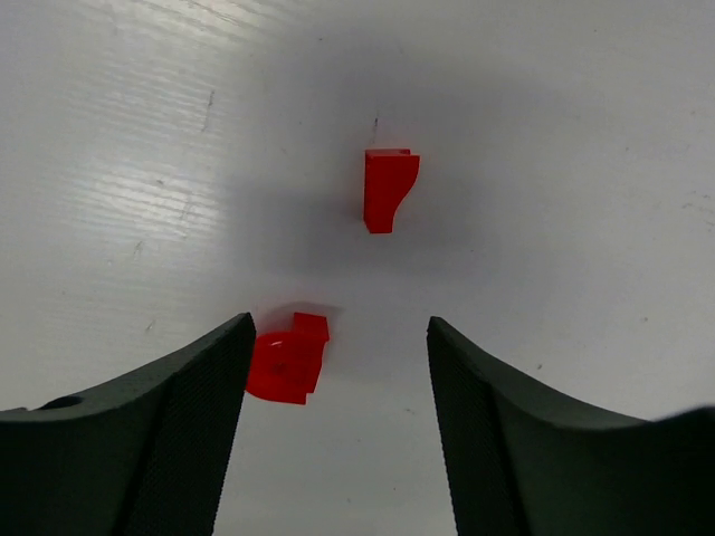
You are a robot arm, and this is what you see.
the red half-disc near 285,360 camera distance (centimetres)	20.0
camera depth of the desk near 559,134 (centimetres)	18.6
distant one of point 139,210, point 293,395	point 293,395
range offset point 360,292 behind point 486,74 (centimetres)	3.4
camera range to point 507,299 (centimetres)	22.0
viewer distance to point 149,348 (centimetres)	20.3
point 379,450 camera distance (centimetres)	25.3
